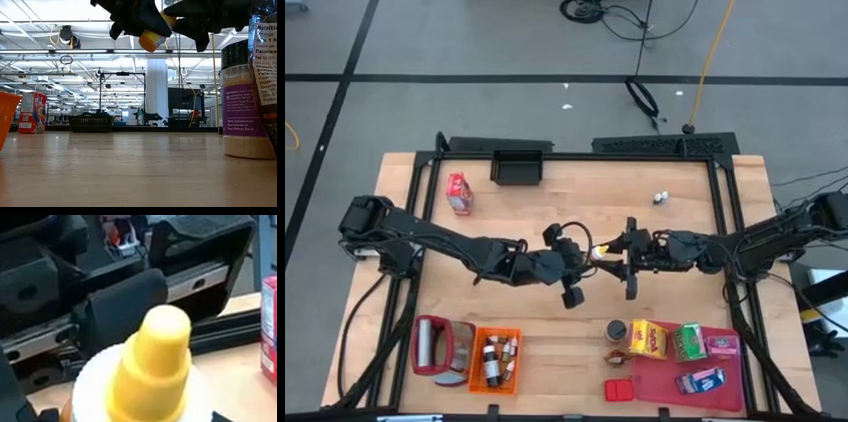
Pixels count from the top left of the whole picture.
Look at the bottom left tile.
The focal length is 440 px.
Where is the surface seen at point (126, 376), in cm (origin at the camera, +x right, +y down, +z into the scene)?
(-0.2, 1.0, 7.7)

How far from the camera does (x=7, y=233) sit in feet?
0.457

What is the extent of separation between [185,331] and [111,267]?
88mm

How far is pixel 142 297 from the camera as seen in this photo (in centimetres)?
14.9

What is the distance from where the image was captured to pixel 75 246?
0.155 meters

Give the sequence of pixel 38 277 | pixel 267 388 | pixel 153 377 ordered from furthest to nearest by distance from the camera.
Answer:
pixel 267 388 → pixel 38 277 → pixel 153 377

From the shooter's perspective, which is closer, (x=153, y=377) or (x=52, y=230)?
(x=153, y=377)

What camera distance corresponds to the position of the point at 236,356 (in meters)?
0.615

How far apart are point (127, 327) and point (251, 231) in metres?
0.061

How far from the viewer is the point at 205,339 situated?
636 millimetres

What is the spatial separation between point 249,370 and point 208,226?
0.437 meters

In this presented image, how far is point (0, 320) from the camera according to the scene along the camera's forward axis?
0.145m

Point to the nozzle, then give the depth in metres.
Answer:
[149,362], 0.074 metres

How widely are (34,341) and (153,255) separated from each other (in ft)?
0.178

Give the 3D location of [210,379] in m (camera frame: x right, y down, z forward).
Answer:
(0.089, 0.077, 0.567)

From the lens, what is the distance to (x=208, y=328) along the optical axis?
0.673m

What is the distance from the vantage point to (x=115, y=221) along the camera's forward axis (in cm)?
216.4

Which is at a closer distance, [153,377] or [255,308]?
[153,377]
